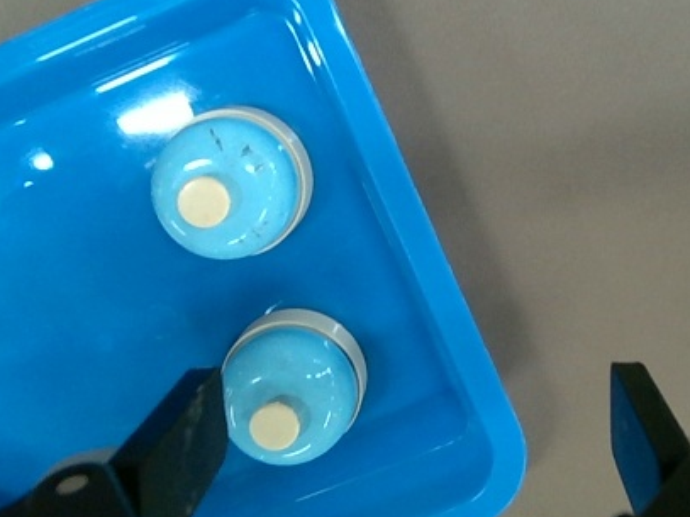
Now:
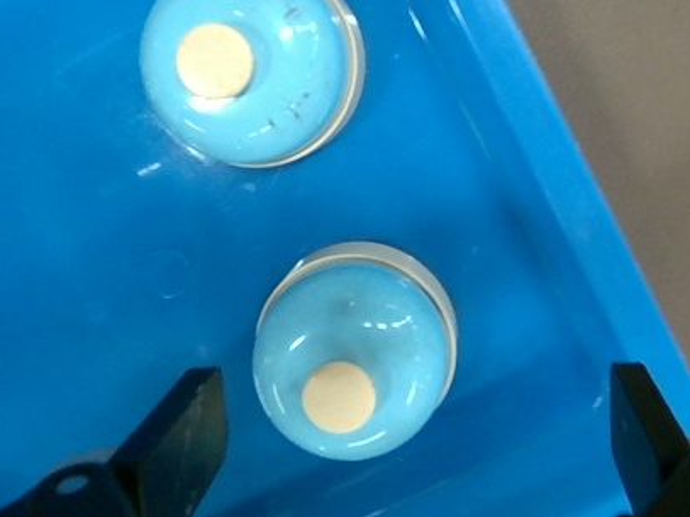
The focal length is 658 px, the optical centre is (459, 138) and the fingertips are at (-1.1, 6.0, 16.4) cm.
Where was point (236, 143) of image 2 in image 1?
[215, 249]
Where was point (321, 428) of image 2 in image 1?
[261, 445]
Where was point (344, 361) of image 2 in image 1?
[279, 401]
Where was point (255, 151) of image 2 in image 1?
[229, 254]
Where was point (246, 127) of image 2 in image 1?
[223, 241]
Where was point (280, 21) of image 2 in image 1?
[251, 173]
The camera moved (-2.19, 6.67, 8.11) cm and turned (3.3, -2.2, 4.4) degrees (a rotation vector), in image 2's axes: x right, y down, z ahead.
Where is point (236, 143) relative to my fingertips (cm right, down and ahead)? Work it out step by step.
In image 1: (215, 249)
Lens distortion: small
With the camera's turn undone = (215, 249) rotated by (-3.3, 2.2, -4.4) degrees = (251, 304)
Parallax in y = 304 - 143 = 161 px
Pixels from centre = 304 - 138 = 166 px
Depth = (focal length * move down - pixels from centre * move ahead) / parallax = (658 * 6.67 - 166 * 8.11) / 161 = (4388.86 - 1346.26) / 161 = 3042.6 / 161 = 18.9 cm
Right of the camera = (x - centre x) * depth / focal length = (236 - 459) * 18.9 / 658 = -6.4 cm
Down from the camera = (y - centre y) * depth / focal length = (143 - 138) * 18.9 / 658 = 0.1 cm
From the fingertips = (right, down, depth) - fingertips = (-6.4, 0.1, 18.9) - (-1.1, 6.0, 16.4) = (-5.3, -5.9, 2.5) cm
If I closed now, would that point be between the fingertips? no
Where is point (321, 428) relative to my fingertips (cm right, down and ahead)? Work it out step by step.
In image 1: (261, 445)
Lens distortion: small
With the camera's turn undone = (261, 445) rotated by (-3.3, 2.2, -4.4) degrees = (309, 503)
Parallax in y = 503 - 428 = 75 px
Pixels from centre = 503 - 138 = 365 px
Depth = (focal length * move down - pixels from centre * move ahead) / parallax = (658 * 6.67 - 365 * 8.11) / 75 = (4388.86 - 2960.15) / 75 = 1428.71 / 75 = 19.0 cm
Right of the camera = (x - centre x) * depth / focal length = (321 - 459) * 19.0 / 658 = -4.0 cm
Down from the camera = (y - centre y) * depth / focal length = (428 - 138) * 19.0 / 658 = 8.4 cm
From the fingertips = (right, down, depth) - fingertips = (-4.0, 8.4, 19.0) - (-1.1, 6.0, 16.4) = (-2.9, 2.4, 2.6) cm
If I closed now, would that point be between the fingertips? no
